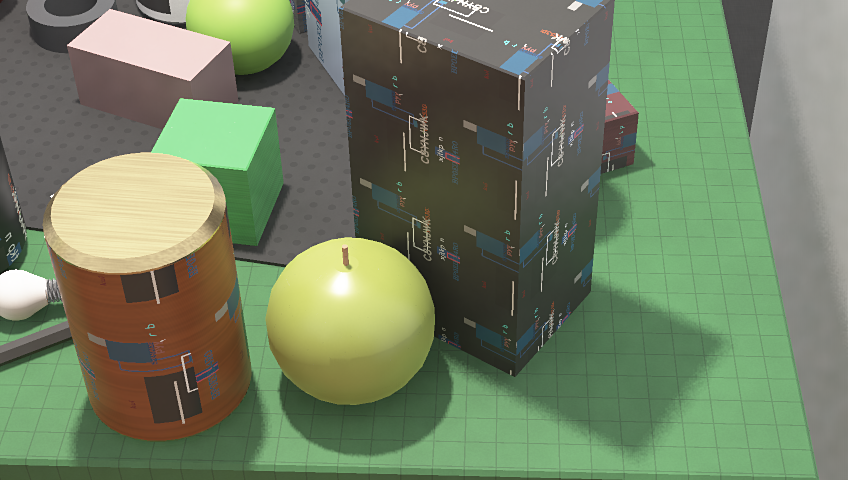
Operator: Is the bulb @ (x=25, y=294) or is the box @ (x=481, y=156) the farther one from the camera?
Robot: bulb
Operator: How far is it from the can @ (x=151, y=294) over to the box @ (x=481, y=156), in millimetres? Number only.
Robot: 143
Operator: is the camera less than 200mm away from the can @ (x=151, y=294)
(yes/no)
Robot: no
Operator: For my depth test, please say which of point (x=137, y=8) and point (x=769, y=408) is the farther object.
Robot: point (x=137, y=8)
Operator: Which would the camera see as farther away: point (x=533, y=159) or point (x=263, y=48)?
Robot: point (x=263, y=48)
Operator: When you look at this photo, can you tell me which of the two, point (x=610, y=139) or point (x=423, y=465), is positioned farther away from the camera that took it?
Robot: point (x=610, y=139)
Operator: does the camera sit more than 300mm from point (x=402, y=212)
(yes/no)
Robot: yes
